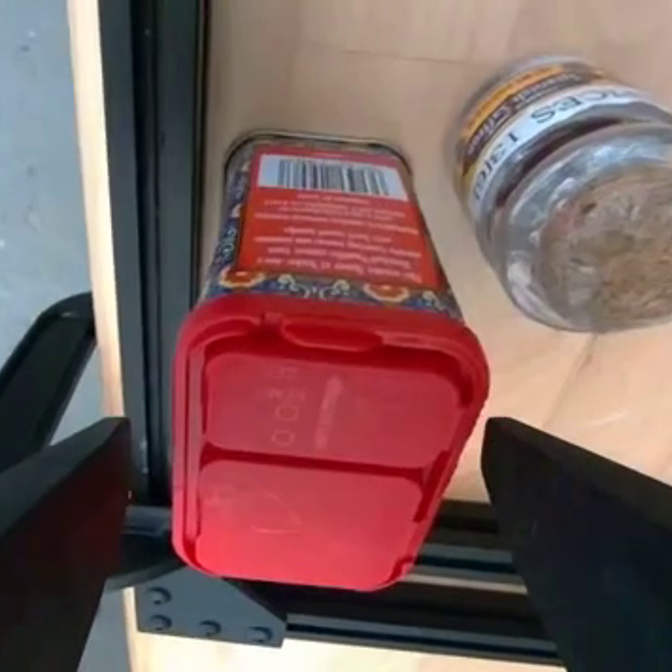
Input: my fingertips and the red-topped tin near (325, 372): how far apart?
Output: 30mm
